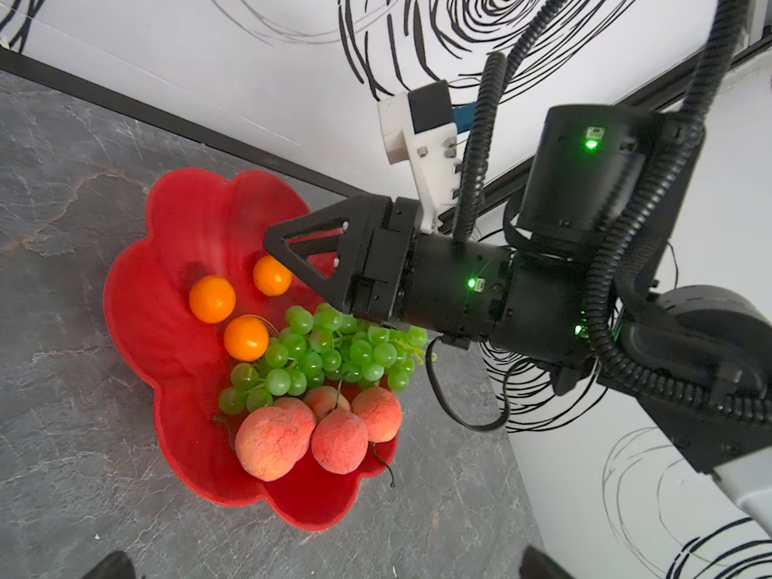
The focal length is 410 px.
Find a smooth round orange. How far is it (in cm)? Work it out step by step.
Position in the image: (211, 295)
Edge pixels: (194, 314), (230, 284)
Size in the image = sqrt((230 - 194)**2 + (314 - 284)**2) = 47 px
Physical size ~ 3.2 cm
Distance from the camera = focal length * physical size / size in the image = 410 * 3.2 / 47 = 27.9 cm
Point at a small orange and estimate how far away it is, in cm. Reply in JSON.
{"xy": [273, 283], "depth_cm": 33.7}
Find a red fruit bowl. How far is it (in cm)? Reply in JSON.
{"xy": [207, 216], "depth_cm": 30.5}
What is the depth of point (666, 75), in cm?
52.6
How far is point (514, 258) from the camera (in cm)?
23.4
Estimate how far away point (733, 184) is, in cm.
50.8
